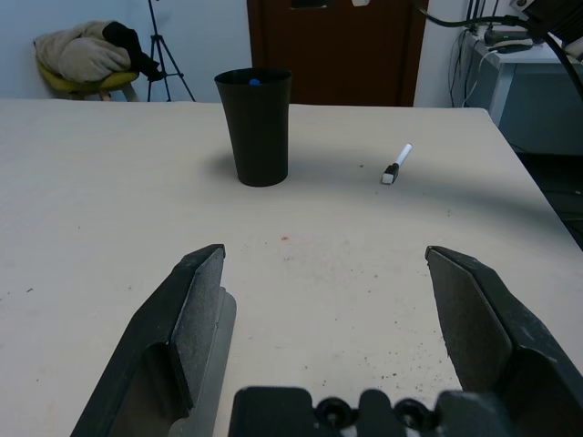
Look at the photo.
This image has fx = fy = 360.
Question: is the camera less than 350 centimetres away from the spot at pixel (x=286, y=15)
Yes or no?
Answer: yes

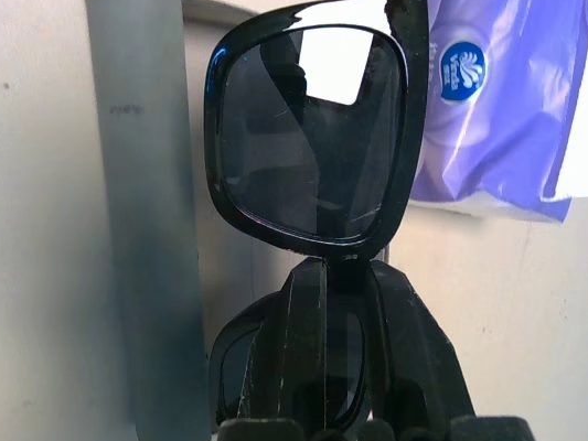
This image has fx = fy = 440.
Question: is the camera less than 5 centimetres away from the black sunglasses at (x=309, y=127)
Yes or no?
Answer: no

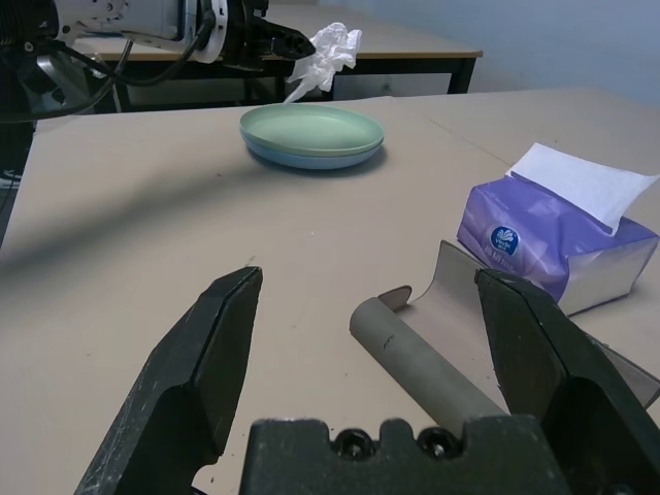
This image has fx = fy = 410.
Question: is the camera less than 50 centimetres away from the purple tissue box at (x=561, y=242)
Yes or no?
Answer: yes

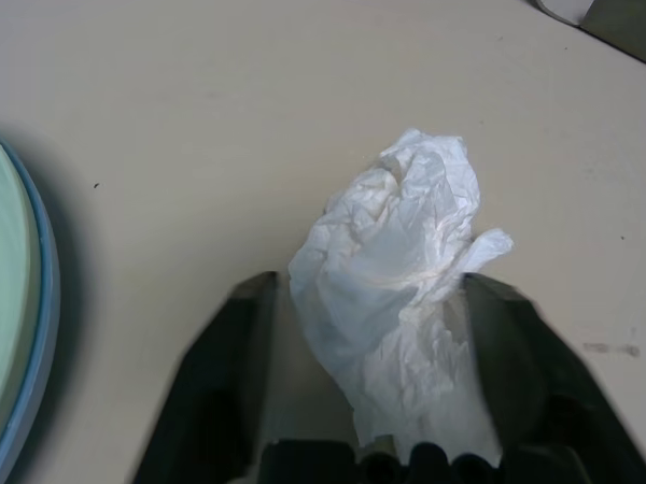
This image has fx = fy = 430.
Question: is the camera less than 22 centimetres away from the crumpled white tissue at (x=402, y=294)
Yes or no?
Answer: yes

